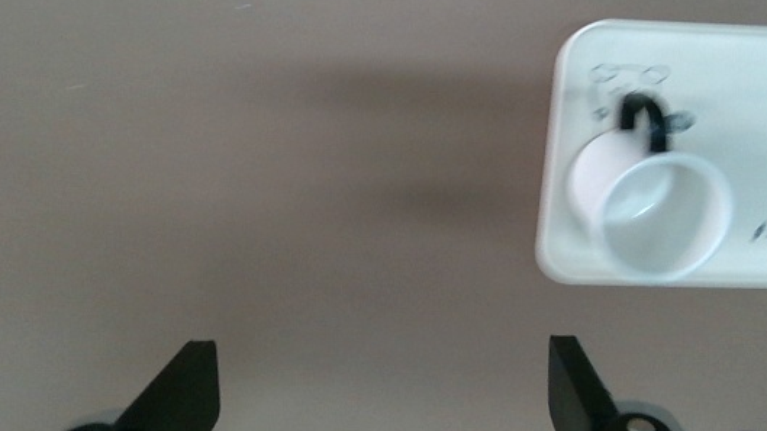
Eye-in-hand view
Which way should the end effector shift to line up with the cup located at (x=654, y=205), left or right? right
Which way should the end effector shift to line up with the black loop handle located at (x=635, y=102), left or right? right
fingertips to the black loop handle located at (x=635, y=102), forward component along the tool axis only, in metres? 0.27 metres
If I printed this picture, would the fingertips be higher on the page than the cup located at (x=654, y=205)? no
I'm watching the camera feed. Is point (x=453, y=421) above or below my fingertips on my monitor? below
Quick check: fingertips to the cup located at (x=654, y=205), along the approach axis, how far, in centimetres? 29 centimetres
